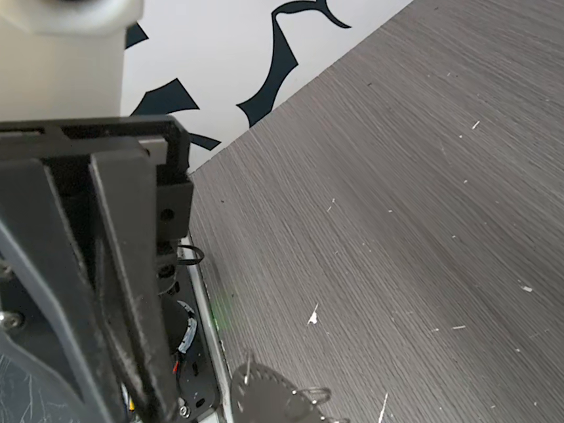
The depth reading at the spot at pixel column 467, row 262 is 38.7 cm.
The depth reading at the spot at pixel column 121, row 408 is 10.5 cm.
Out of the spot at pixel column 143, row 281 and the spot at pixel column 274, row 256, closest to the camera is the spot at pixel column 143, row 281.
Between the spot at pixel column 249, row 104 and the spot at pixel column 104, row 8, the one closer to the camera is the spot at pixel column 104, row 8.
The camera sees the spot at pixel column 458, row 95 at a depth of 50.0 cm.
